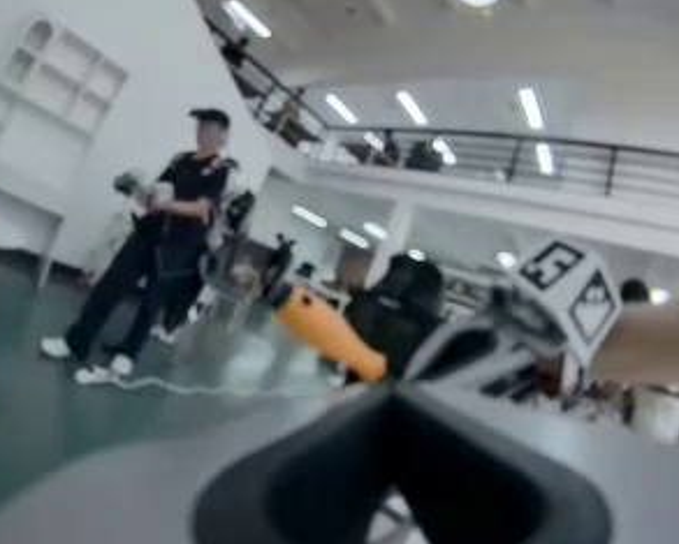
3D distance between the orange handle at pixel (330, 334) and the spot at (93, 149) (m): 3.32
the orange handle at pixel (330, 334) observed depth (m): 0.23
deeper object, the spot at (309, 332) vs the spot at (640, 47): spot at (640, 47)
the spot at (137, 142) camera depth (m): 2.85
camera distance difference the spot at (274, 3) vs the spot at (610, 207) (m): 3.31
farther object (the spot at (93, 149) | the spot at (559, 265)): spot at (93, 149)
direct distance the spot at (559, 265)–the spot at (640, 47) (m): 5.63
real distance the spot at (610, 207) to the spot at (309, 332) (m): 4.15
